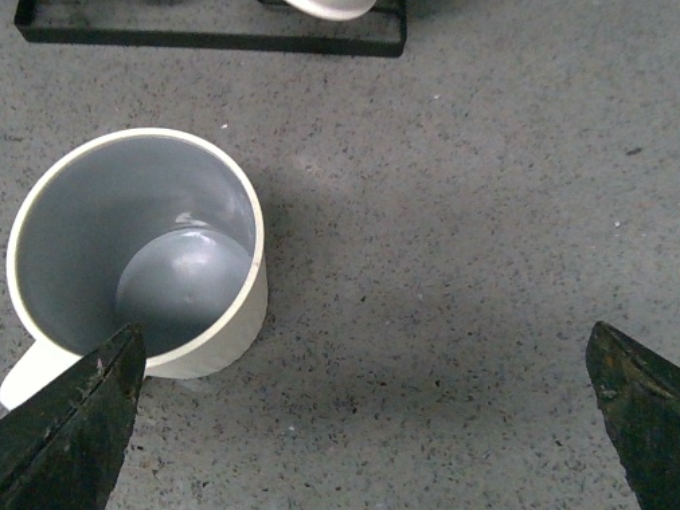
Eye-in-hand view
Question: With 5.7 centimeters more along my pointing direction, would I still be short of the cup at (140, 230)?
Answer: Yes.

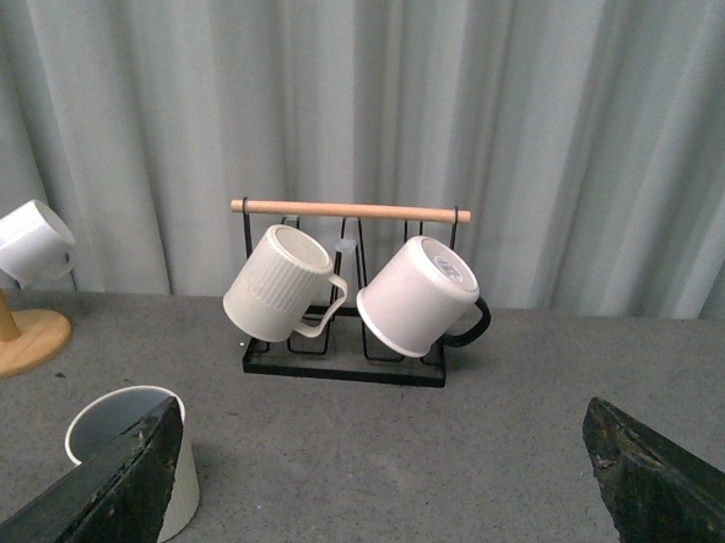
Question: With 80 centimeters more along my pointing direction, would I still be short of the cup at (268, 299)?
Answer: No.

